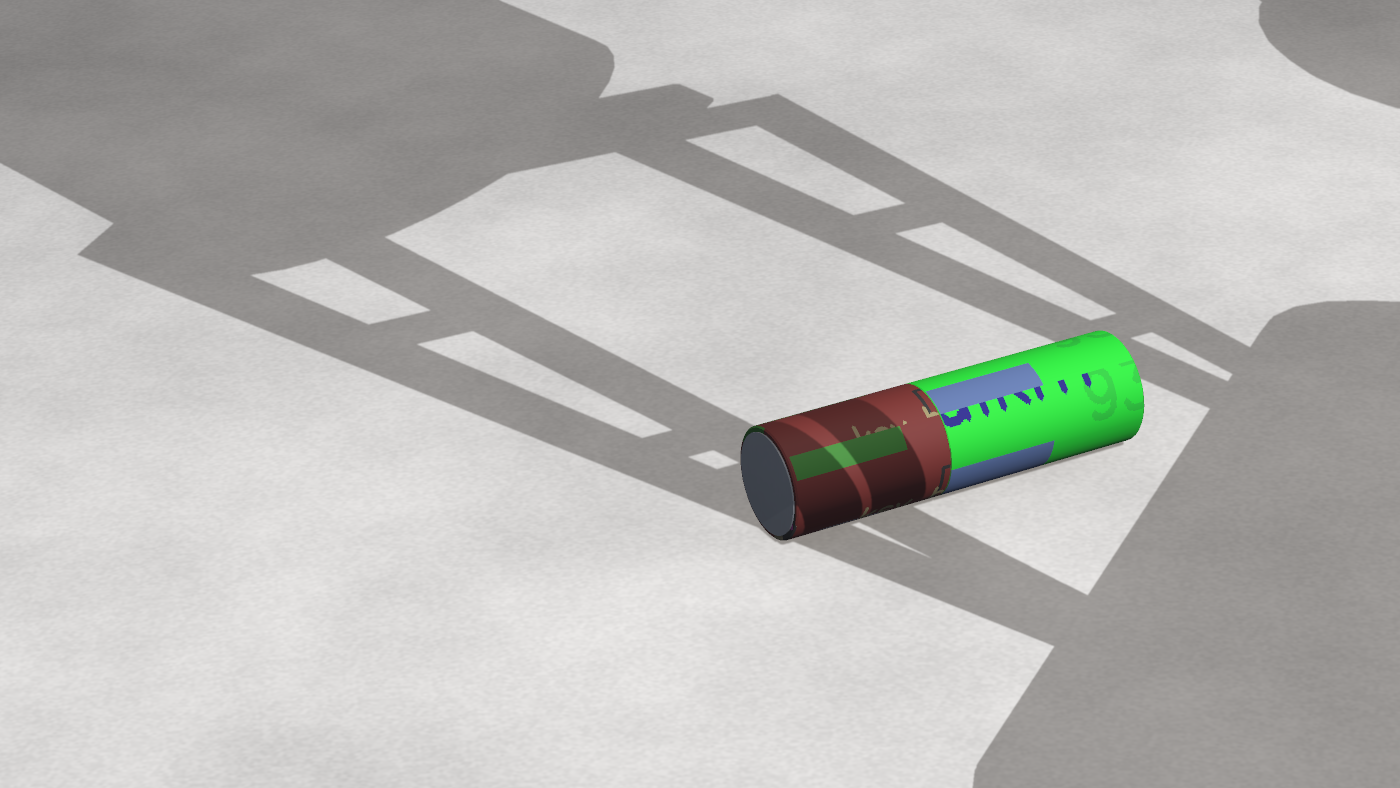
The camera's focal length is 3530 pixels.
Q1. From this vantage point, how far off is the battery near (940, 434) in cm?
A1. 42.6

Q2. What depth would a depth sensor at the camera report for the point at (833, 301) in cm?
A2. 48.7

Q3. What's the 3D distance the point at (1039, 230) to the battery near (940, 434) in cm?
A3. 8.7

